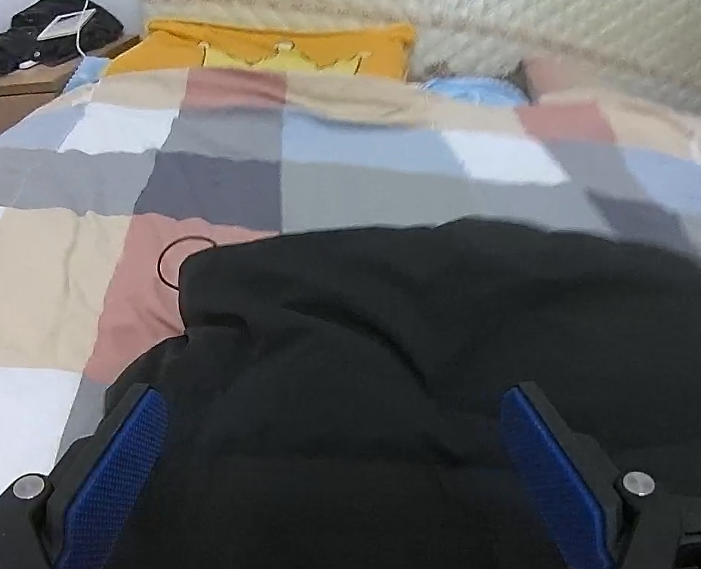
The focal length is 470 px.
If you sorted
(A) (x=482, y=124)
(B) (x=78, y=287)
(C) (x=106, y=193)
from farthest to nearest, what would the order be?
(A) (x=482, y=124), (C) (x=106, y=193), (B) (x=78, y=287)

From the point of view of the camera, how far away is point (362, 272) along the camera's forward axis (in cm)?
21.5

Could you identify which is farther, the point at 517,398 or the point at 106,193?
the point at 106,193

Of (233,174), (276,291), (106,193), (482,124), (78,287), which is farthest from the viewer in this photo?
(482,124)

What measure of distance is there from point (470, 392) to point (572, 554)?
0.119 m

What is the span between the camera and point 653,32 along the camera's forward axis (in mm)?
832

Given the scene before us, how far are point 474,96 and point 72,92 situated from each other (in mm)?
775

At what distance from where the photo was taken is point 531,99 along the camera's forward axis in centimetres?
87.5

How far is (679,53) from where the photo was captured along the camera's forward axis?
0.845 metres

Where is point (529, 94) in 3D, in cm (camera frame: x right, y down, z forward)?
(38.8, -40.3, 89.0)

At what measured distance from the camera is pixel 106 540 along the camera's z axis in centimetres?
7.1

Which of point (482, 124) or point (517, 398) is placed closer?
point (517, 398)

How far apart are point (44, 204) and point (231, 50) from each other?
1.594 ft

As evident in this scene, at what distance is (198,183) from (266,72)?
287 millimetres

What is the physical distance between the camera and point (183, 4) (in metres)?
0.889

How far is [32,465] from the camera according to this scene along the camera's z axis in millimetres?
235

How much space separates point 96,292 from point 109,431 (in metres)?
0.339

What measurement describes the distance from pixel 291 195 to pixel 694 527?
51.5cm

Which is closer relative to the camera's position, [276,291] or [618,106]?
[276,291]

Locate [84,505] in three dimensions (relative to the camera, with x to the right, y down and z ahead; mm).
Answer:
(-46, 40, 65)

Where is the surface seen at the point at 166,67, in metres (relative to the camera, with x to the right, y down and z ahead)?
(-0.327, -0.384, 0.717)

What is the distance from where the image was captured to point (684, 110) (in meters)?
0.927

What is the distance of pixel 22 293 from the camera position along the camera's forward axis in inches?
13.87
